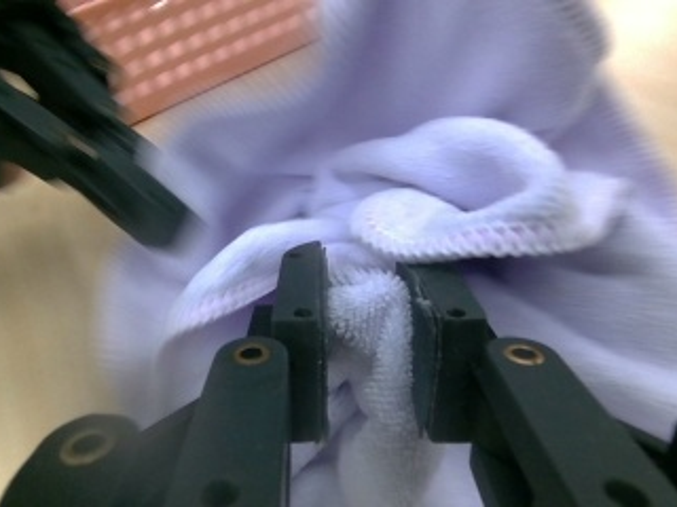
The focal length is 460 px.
Operator: What distance separates point (x=70, y=260) from the camera?
A: 9.6 in
B: 2.8 in
C: 5.2 in
D: 18.0 in
Robot: A
Operator: Which is the far one, point (x=168, y=55) or point (x=443, y=284)?
A: point (x=443, y=284)
B: point (x=168, y=55)
Robot: B
Operator: Could you estimate how far point (x=113, y=391) is from the camera?
A: 1.8 in
B: 7.6 in
C: 3.7 in
D: 15.6 in
Robot: B
Operator: how about point (x=675, y=170), is it farther than 5 in from the camera
A: No
B: Yes
Robot: B
Operator: depth from camera for point (x=555, y=246)
A: 0.7 in
B: 2.1 in
C: 3.6 in
D: 1.3 in
Robot: C
Operator: What's the range from the camera to point (x=673, y=34)?
A: 8.3 in
B: 12.3 in
C: 26.7 in
D: 18.1 in
Robot: B
